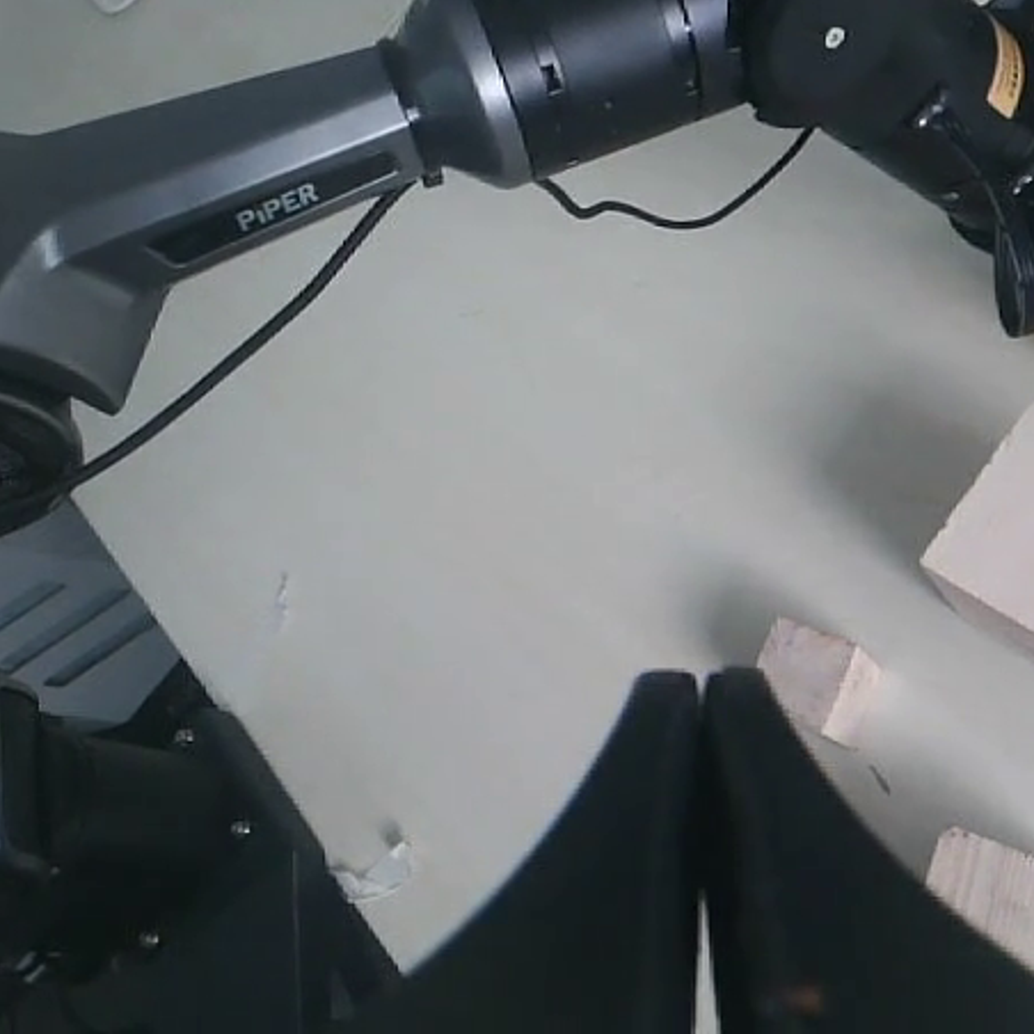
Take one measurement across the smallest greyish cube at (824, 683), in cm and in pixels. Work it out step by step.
Real size: about 4.9 cm
Opposite edges: (760, 656), (865, 701)
Size in pixels = sqrt((865 - 760)^2 + (701 - 656)^2) = 114 px
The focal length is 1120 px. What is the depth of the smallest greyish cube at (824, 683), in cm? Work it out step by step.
Distance from the camera = focal length * real size / size in pixels = 1120 * 4.9 / 114 = 48.1 cm
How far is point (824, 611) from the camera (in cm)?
53.0
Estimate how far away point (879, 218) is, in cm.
60.9
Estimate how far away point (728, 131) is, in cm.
68.3
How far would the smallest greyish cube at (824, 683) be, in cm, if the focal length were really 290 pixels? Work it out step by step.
Distance from the camera = focal length * real size / size in pixels = 290 * 4.9 / 114 = 12.5 cm
